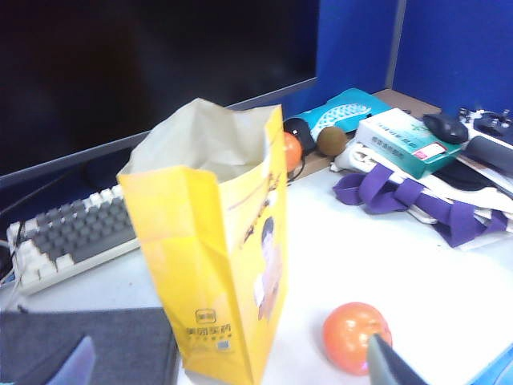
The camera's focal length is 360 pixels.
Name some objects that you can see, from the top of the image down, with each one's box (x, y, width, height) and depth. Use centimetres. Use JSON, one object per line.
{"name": "black monitor", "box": [0, 0, 319, 190], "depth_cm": 46.2}
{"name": "teal pouch", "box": [290, 88, 101, 53], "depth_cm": 80.3}
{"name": "yellow paper bag", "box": [118, 99, 169, 286], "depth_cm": 26.7}
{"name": "black computer mouse", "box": [423, 114, 45, 30], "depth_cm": 62.7}
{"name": "black computer mouse", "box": [284, 118, 32, 37], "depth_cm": 74.7}
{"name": "brown ball", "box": [317, 126, 31, 30], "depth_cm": 70.0}
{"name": "orange ball", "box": [284, 132, 18, 40], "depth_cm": 67.7}
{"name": "purple strap", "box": [333, 164, 174, 83], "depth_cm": 54.9}
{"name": "computer keyboard", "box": [7, 185, 132, 109], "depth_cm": 56.5}
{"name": "red tomato", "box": [323, 302, 69, 73], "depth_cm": 39.0}
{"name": "dark gray mouse pad", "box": [0, 308, 177, 77], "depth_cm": 44.2}

